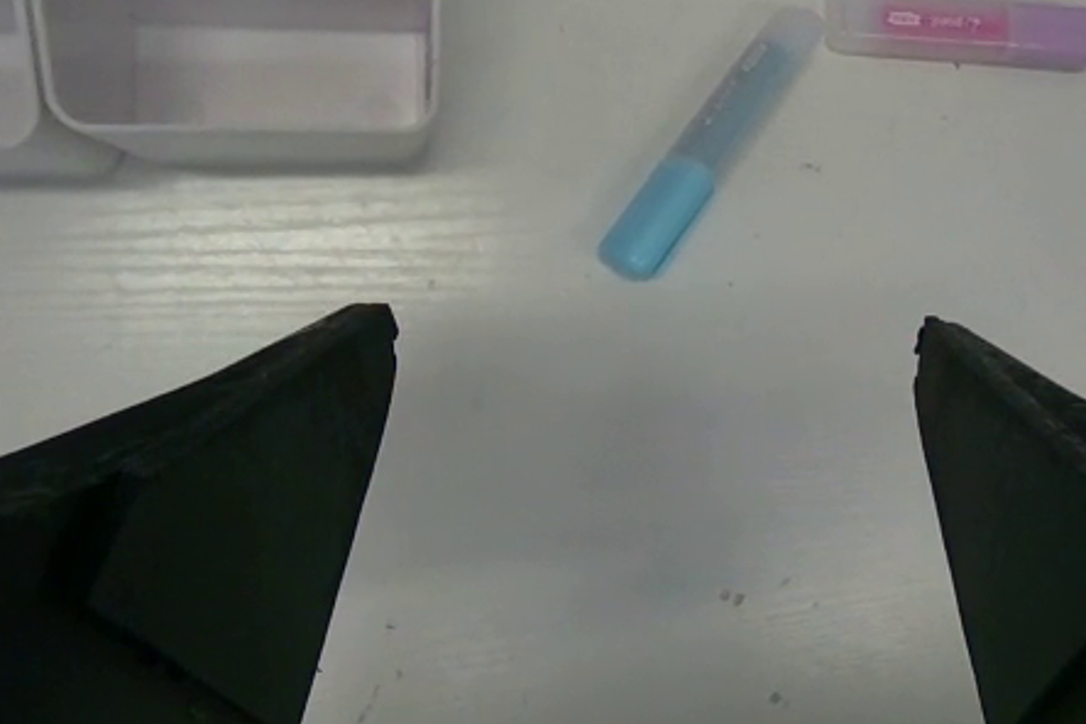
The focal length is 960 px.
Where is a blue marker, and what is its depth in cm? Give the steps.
Location: (664, 211)
Endpoints: (618, 273), (808, 12)
Span in pixels = √((808 - 618)² + (273 - 12)²) = 323 px
True span ≈ 11.9 cm
Depth = focal length · true span / span in pixels = 960 · 11.9 / 323 = 35.4 cm
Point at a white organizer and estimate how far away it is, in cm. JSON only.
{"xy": [194, 40], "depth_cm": 30.9}
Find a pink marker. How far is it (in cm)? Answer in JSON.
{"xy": [886, 23], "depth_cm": 36.5}
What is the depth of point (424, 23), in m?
0.315
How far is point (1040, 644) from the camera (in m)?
0.094
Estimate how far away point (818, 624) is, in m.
0.353
